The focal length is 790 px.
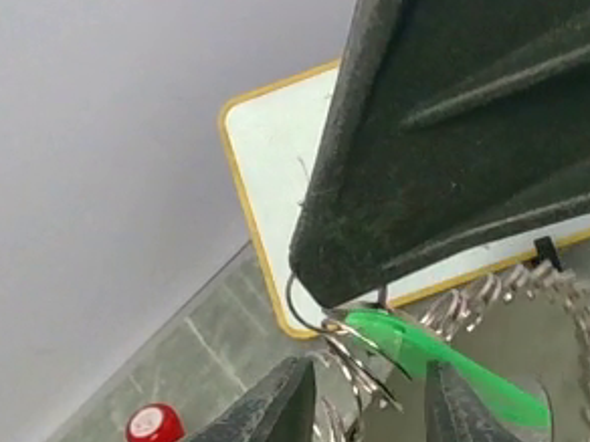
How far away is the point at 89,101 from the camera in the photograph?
0.647 meters

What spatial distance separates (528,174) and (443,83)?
2.0 cm

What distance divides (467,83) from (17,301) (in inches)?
23.09

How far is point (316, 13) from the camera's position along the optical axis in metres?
0.771

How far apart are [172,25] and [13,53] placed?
13.3 cm

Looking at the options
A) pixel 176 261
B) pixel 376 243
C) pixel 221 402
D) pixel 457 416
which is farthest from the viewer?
pixel 176 261

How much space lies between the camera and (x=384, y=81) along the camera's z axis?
118mm

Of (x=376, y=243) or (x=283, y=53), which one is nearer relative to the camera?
(x=376, y=243)

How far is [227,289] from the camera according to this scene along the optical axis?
72.8 centimetres

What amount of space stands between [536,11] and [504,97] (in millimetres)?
13

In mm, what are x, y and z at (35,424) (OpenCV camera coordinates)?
(-214, 171, 678)

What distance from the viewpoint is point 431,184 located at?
12.5 cm

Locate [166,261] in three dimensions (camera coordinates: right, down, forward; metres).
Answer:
(-0.113, 0.037, 0.730)

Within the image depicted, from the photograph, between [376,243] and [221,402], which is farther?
[221,402]

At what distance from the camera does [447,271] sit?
0.595 meters

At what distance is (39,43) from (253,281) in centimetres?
25.9

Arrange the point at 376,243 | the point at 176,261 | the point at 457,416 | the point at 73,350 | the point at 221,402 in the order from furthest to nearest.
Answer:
the point at 176,261 > the point at 73,350 > the point at 221,402 > the point at 376,243 > the point at 457,416

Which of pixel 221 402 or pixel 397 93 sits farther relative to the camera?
pixel 221 402

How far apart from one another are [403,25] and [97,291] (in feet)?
2.004

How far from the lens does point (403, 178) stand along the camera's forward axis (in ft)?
0.411

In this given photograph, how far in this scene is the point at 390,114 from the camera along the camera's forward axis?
0.120 meters

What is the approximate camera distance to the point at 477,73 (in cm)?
11.6

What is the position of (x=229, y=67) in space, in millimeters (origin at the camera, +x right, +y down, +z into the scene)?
(-55, -134, 724)
